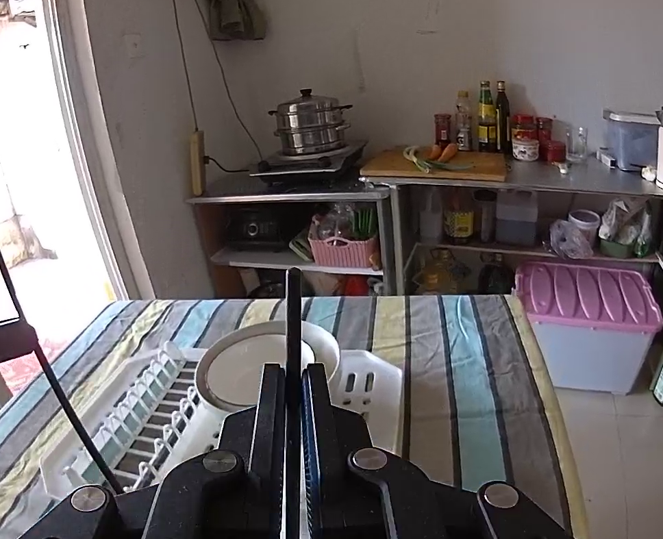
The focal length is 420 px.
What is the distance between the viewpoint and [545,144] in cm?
129.8

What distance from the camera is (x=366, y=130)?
5.285ft

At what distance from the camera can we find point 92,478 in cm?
35.4

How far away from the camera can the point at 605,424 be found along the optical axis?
109.5 centimetres

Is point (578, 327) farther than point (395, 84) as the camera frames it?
No

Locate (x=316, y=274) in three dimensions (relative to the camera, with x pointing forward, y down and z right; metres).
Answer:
(1.691, 0.022, -0.059)

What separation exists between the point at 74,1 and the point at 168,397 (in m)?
1.222

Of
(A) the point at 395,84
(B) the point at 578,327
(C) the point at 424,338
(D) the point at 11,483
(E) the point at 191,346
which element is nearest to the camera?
(D) the point at 11,483

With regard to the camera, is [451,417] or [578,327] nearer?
[451,417]

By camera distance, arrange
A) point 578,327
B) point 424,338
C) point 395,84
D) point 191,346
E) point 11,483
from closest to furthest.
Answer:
1. point 11,483
2. point 424,338
3. point 191,346
4. point 578,327
5. point 395,84

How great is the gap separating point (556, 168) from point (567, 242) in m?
0.304

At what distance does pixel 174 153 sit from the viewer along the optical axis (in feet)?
4.471

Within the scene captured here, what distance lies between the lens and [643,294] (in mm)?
1162

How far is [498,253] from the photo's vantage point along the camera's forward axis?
60.35 inches

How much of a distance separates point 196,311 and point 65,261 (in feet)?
9.093

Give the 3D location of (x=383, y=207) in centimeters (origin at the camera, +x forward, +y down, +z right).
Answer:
(125.1, -18.6, 15.8)

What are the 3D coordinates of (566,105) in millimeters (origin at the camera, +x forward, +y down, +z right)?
(1277, -588, 868)

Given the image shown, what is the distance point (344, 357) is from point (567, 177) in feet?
3.217

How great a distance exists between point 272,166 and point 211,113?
40.3 centimetres

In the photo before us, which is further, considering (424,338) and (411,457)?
(424,338)

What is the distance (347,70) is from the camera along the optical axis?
1.527m

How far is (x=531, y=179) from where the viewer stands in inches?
43.15

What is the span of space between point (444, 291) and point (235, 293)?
84.8 centimetres
